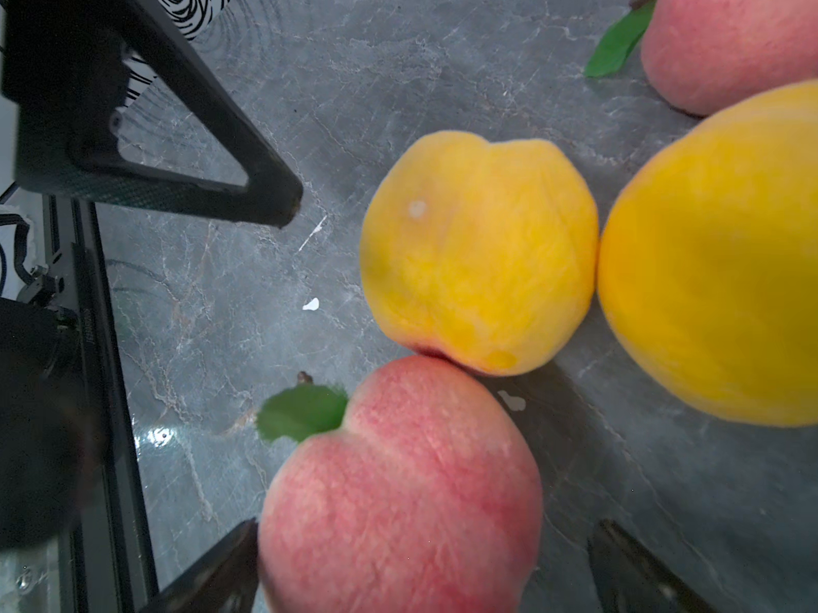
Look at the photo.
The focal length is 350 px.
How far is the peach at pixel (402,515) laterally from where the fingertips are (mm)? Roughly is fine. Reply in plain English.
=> 6 mm left or so.
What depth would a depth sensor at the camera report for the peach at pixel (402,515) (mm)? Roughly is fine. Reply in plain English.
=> That's 72 mm.
